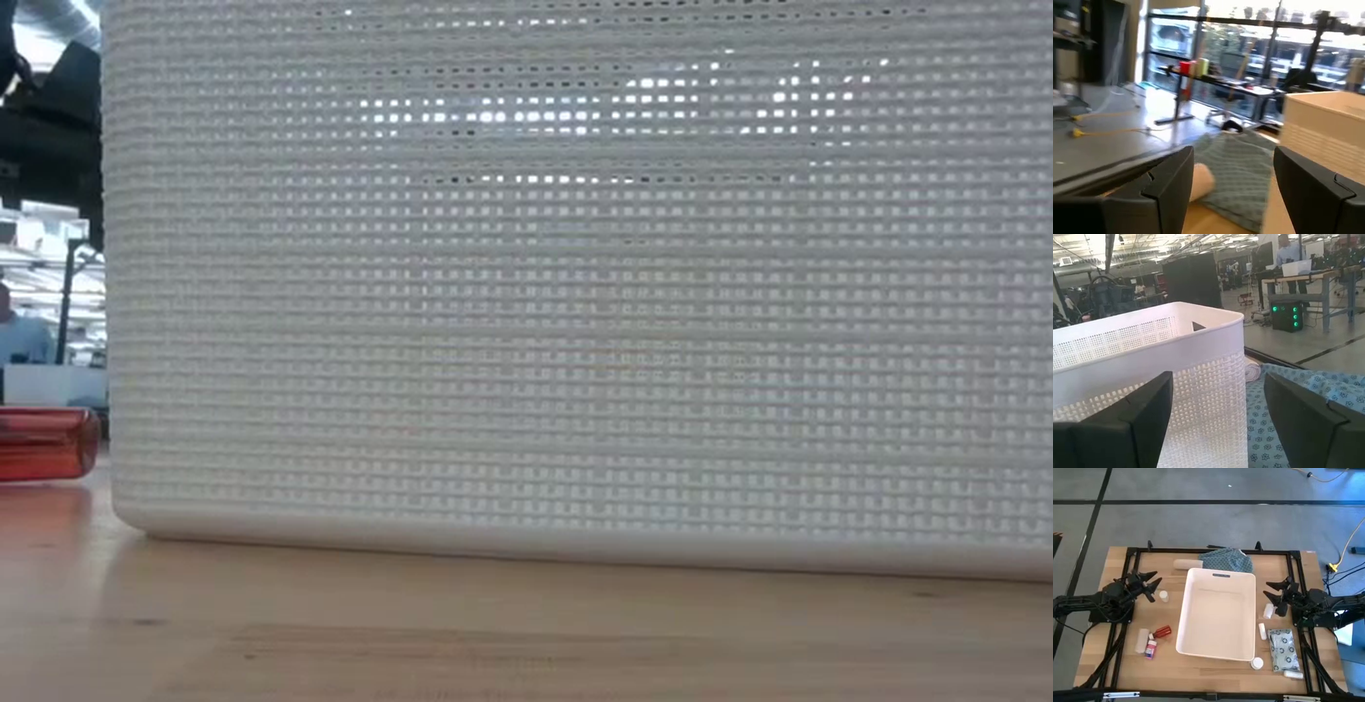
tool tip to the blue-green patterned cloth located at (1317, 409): 5 centimetres
